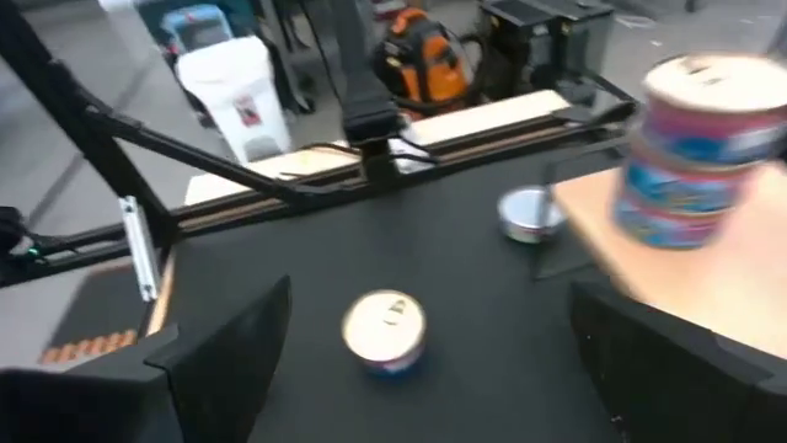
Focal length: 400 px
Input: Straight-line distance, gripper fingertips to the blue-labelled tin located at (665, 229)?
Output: 27.5 cm
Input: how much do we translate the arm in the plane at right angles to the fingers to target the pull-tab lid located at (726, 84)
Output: right: 19.4 cm, up: 5.1 cm
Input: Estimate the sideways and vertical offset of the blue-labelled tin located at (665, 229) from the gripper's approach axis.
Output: right: 19.6 cm, down: 5.4 cm
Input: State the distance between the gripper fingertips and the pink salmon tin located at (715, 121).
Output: 23.8 cm
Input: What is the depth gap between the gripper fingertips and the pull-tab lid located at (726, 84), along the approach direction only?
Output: 16.4 cm
